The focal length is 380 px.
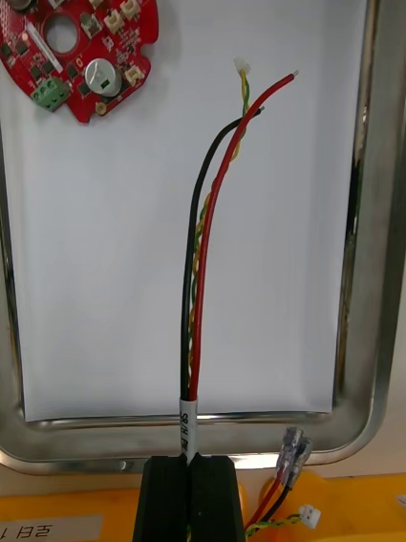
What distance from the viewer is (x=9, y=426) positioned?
0.763 feet

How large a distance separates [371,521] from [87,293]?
0.234 metres

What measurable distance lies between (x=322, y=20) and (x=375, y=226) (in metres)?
0.122

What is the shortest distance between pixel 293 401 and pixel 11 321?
0.648ft

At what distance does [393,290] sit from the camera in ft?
0.744

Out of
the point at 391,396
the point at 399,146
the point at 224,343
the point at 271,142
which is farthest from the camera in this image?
the point at 391,396

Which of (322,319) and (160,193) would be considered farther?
(322,319)

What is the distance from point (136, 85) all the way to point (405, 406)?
28.4 centimetres

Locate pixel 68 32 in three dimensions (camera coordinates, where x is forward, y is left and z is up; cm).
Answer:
(20.6, 7.4, 13.0)

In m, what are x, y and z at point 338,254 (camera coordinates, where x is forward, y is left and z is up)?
(0.249, -0.088, 0.010)

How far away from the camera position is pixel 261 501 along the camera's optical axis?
278 millimetres

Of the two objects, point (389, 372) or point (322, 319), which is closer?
point (389, 372)

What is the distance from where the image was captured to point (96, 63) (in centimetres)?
19.1

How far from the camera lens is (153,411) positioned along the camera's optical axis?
256 millimetres

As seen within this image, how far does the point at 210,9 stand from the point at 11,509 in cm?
34.2

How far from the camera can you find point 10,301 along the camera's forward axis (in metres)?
0.231

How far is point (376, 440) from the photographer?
0.925 ft

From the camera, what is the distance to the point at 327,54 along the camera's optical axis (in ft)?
0.740

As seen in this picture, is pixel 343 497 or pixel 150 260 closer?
pixel 150 260

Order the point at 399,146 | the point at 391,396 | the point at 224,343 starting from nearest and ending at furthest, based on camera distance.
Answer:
the point at 399,146 < the point at 224,343 < the point at 391,396

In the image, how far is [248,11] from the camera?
0.711 feet

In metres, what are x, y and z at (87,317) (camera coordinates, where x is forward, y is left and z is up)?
(0.239, 0.074, -0.030)

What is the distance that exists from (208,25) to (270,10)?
36mm
